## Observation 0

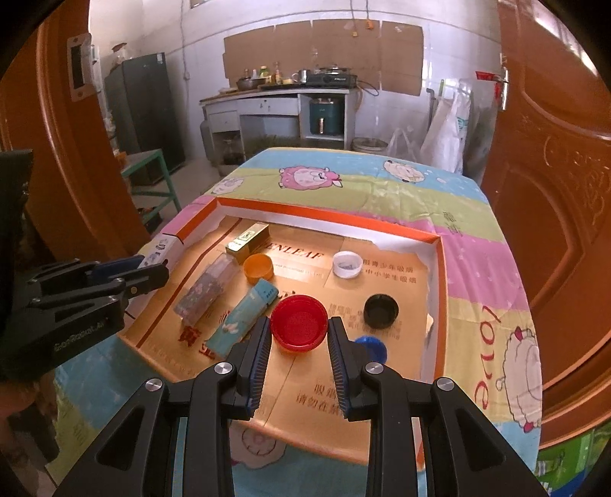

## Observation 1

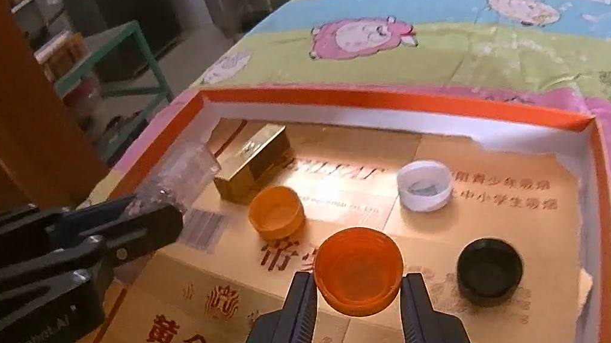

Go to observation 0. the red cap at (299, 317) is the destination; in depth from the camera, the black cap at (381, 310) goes closer
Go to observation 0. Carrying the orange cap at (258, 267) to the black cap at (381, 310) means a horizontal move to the right in the frame.
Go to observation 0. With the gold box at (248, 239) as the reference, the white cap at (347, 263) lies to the right in the picture.
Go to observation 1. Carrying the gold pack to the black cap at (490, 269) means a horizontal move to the right in the frame.
